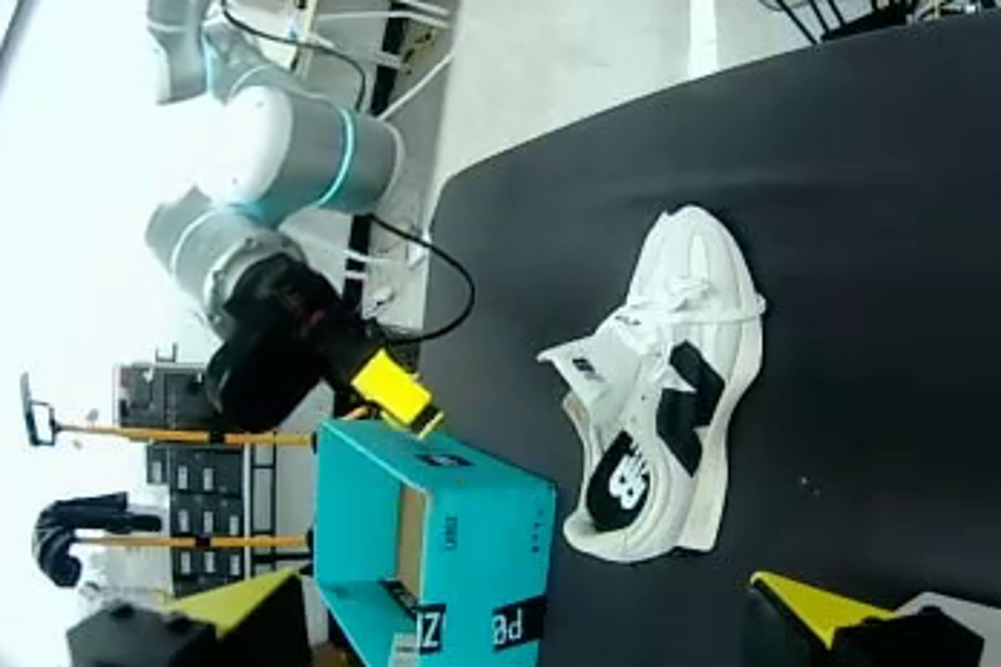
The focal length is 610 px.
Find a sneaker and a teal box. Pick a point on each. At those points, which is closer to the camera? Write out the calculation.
Sneaker: pixel (665, 369), depth ≈ 42.7 cm
Teal box: pixel (435, 530), depth ≈ 57.1 cm
Comparison: 42.7 < 57.1
Closer: sneaker
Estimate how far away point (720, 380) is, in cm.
43.6
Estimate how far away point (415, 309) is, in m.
2.87
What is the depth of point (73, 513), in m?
2.08
